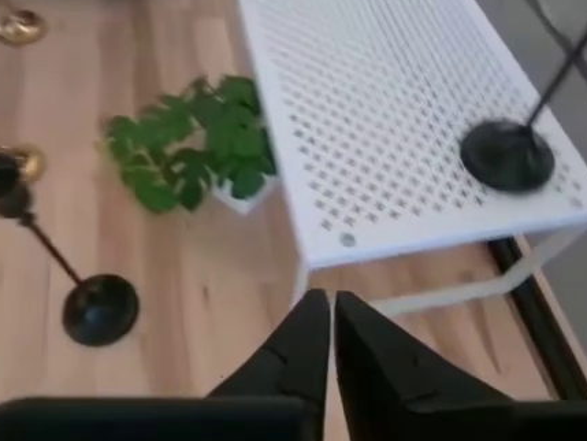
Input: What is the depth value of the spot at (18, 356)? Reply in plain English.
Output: In camera coordinates, the spot at (18, 356) has a depth of 38.4 cm.
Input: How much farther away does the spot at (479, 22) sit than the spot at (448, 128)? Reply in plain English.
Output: Relative to the spot at (448, 128), the spot at (479, 22) is further back by 7.1 cm.
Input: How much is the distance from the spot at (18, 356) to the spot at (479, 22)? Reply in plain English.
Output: In the real scene, the spot at (18, 356) and the spot at (479, 22) are separated by 51.3 cm, point to point.
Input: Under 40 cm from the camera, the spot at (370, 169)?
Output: Yes
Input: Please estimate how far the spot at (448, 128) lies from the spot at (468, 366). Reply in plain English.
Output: The distance separating the spot at (448, 128) and the spot at (468, 366) is roughly 21.9 cm.
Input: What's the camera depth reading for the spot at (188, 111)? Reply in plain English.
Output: Along the camera's viewing axis, the spot at (188, 111) is 40.6 cm out.
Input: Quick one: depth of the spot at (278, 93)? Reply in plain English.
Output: The estimated depth of the spot at (278, 93) from the camera is 35.7 cm.
